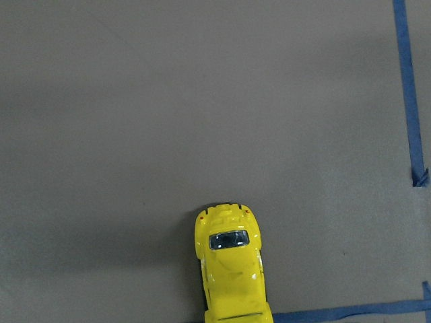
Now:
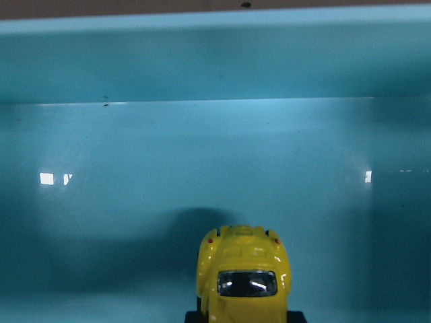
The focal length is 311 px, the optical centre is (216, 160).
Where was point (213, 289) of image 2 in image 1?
moved
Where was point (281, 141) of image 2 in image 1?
out of view
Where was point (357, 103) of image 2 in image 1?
out of view
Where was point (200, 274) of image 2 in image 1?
moved
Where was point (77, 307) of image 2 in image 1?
out of view
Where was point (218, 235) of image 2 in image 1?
moved
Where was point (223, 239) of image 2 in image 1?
moved
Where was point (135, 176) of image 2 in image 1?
out of view
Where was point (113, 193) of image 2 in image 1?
out of view
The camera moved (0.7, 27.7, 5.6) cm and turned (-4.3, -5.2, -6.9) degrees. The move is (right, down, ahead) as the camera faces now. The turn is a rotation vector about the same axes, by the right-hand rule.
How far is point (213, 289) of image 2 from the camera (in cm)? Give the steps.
Same point in image 1: it moved, so can't triangulate
Depth ≈ 12.1 cm
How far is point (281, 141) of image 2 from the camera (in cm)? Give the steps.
Same point in image 1: out of view, so can't triangulate
Depth ≈ 19.3 cm
